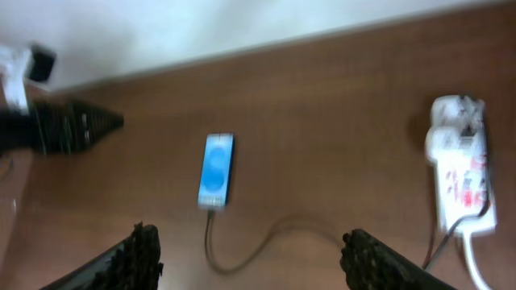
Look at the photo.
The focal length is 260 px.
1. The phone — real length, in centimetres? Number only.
16.7
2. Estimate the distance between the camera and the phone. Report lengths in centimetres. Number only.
58.5
